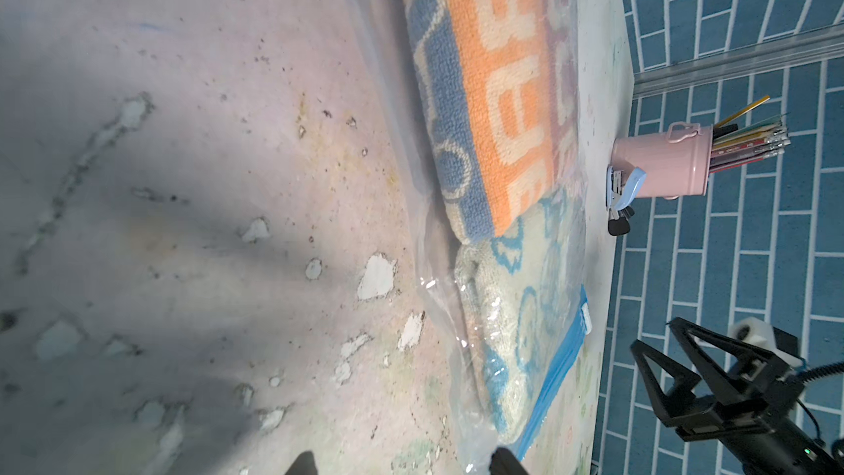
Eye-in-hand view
Vertically, in the tool's frame, how far is it from the tool tip's line to the towel seen at (489, 1)? In cm, please. Use signs: + is down.
-11.5
Tell me the sideways offset of the towel seen at (489, 1) relative to the end effector. In cm, please. Use signs: + is right.
3.2
Say the depth of the towel seen at (489, 1). In cm, please.
12.5
